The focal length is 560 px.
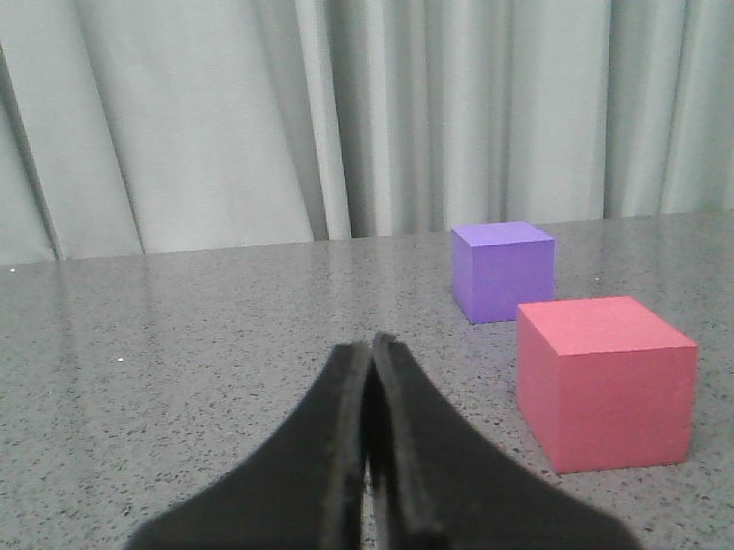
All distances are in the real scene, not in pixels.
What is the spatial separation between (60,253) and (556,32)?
61.6cm

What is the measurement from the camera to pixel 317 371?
1.180 feet

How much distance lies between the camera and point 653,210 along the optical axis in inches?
27.34

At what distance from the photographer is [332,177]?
2.130ft

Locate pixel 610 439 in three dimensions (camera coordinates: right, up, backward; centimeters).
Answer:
(10.7, -8.4, -25.0)

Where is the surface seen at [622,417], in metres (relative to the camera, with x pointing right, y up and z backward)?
(0.111, -0.073, -0.247)

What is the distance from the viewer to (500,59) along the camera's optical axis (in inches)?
25.86

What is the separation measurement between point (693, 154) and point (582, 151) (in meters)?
0.137

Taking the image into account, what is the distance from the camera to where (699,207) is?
0.697 metres

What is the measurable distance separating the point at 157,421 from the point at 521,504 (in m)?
0.297

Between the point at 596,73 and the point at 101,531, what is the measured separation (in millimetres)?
624

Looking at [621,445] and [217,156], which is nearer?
[621,445]

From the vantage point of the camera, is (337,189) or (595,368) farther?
(337,189)

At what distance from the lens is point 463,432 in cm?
7.8

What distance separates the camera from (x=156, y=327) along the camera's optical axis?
0.447 m

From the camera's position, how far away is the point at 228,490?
6.2 cm

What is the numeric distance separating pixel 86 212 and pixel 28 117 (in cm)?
11.3

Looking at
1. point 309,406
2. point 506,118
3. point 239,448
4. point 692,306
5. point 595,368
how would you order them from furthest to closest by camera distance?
point 506,118 → point 692,306 → point 239,448 → point 595,368 → point 309,406

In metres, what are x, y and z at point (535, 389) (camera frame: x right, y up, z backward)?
(0.082, -0.068, -0.276)

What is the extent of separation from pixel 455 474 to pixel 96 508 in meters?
0.244

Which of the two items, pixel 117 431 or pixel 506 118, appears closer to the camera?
pixel 117 431

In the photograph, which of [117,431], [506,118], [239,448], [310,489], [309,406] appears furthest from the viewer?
[506,118]

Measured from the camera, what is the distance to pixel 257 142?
24.93 inches
